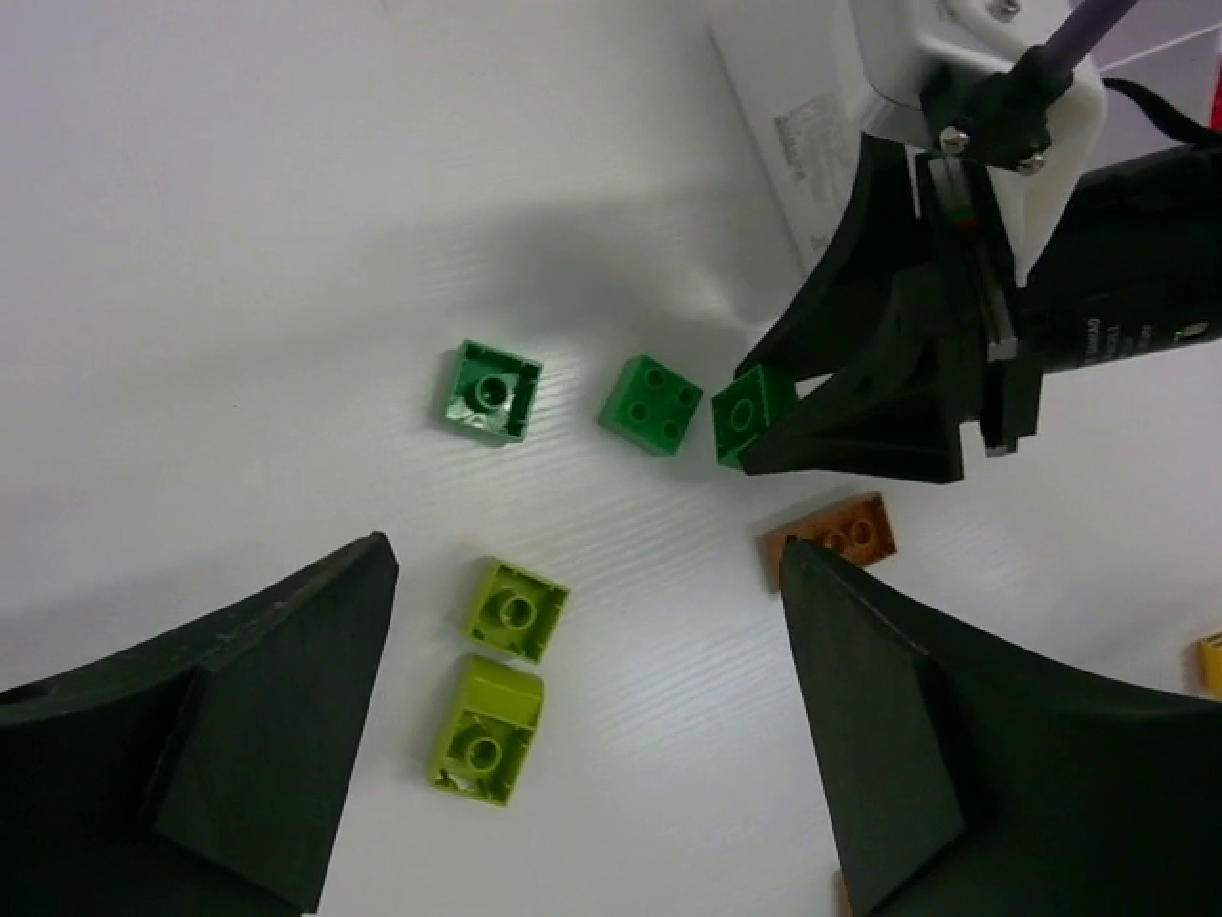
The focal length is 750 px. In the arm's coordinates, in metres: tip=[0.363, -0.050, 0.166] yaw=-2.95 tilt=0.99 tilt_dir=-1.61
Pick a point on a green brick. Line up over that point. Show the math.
Green brick: at (652, 405)
Going straight down, the gripper lands at: (467, 534)
Gap right in the image ≈ 0.072 m
Gap up in the image ≈ 0.052 m
Image right, in the arm's axes = (cos(yaw), sin(yaw)) = (cos(-2.95), sin(-2.95)) = (-0.982, -0.190)
Image up, in the arm's axes = (-sin(yaw), cos(yaw)) = (0.190, -0.982)
Move = gap right × image right + gap up × image up = 0.072 × (-0.982, -0.190) + 0.052 × (0.190, -0.982) = (-0.061, -0.065) m
Goal = tip + move = (0.363, -0.050) + (-0.061, -0.065) = (0.302, -0.115) m
Length of the move = √((-0.061)² + (-0.065)²) = 0.089 m
Lined up before the move (within 0.02 m)? 0.089 ≥ 0.02, so no
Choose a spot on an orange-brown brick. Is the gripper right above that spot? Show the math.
Orange-brown brick: at (850, 526)
Going straight down, the gripper lands at: (467, 534)
Gap right in the image ≈ 0.180 m
Gap up in the image ≈ 0.002 m
Image right, in the arm's axes = (cos(yaw), sin(yaw)) = (cos(-2.95), sin(-2.95)) = (-0.982, -0.190)
Image up, in the arm's axes = (-sin(yaw), cos(yaw)) = (0.190, -0.982)
Move = gap right × image right + gap up × image up = 0.180 × (-0.982, -0.190) + 0.002 × (0.190, -0.982) = (-0.176, -0.036) m
Goal = tip + move = (0.363, -0.050) + (-0.176, -0.036) = (0.187, -0.086) m
Length of the move = √((-0.176)² + (-0.036)²) = 0.180 m
Lined up (within 0.02 m)? 0.180 ≥ 0.02, so no
